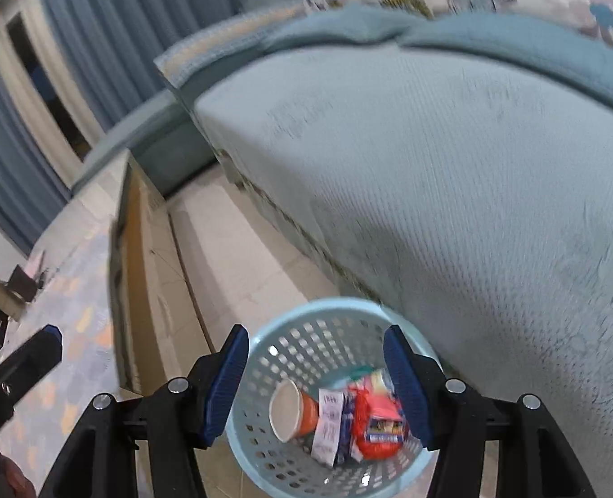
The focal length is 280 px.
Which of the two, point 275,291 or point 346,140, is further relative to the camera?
point 275,291

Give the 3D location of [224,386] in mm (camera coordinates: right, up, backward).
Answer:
(-29, -47, -85)

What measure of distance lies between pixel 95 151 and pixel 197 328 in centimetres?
143.0

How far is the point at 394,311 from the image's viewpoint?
12.94 inches

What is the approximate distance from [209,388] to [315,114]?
0.376 m

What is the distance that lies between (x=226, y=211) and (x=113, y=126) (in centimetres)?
162.8

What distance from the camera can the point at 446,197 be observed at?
20.2 centimetres

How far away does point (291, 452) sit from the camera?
0.345 m

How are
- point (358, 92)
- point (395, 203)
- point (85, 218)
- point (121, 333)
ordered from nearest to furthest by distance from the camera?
point (395, 203)
point (121, 333)
point (358, 92)
point (85, 218)

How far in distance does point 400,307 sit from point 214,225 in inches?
33.15

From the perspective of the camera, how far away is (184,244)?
1006 millimetres

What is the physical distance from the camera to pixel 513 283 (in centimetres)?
14.8

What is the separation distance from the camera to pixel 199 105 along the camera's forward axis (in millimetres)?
769

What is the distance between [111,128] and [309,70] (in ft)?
6.719

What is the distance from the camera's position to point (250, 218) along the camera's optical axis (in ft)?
3.136

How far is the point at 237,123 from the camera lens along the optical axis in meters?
0.495

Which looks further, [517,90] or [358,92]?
[358,92]

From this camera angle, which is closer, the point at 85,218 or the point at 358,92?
the point at 358,92

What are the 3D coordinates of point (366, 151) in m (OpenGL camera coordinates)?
(0.062, 0.102, -0.272)

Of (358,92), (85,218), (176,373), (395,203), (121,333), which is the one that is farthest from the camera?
(85,218)

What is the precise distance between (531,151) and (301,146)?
0.265 metres

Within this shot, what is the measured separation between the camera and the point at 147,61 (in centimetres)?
150.8

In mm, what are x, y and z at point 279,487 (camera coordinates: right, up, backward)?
(-35, -270, -228)
